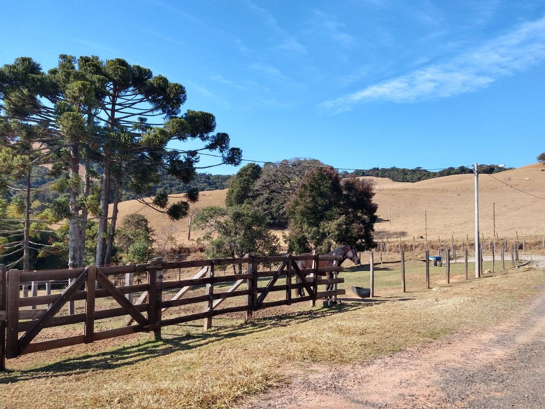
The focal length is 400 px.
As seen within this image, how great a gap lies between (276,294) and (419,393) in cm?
1155

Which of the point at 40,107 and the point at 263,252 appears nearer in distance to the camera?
the point at 40,107

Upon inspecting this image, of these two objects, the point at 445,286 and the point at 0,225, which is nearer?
the point at 445,286

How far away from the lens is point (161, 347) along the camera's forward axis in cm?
680

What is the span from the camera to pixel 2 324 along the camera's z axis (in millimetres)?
5547

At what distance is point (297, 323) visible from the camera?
8500 millimetres

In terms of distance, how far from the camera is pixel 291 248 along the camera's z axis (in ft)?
117

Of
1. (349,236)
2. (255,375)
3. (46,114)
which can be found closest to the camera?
(255,375)

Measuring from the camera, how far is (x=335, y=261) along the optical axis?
1191 centimetres

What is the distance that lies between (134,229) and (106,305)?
17.9 metres

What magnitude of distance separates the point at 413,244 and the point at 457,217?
2179 centimetres

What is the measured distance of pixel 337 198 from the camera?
3612 centimetres

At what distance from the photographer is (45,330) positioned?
927 centimetres

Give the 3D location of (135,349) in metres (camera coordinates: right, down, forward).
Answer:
(-2.32, 2.47, 6.71)

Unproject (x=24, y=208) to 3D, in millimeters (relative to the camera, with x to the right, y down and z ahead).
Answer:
(-14171, 204, 22578)

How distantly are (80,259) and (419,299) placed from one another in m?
18.1

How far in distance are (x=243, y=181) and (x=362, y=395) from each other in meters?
54.8

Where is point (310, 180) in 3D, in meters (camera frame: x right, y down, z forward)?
(3.47, -2.24, 36.41)

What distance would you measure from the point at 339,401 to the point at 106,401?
2.39m

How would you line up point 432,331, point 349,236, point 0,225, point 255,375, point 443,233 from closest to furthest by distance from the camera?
1. point 255,375
2. point 432,331
3. point 0,225
4. point 349,236
5. point 443,233

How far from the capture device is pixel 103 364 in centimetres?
581

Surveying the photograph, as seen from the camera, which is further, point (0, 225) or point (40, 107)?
point (0, 225)

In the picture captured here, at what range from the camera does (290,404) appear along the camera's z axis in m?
3.99
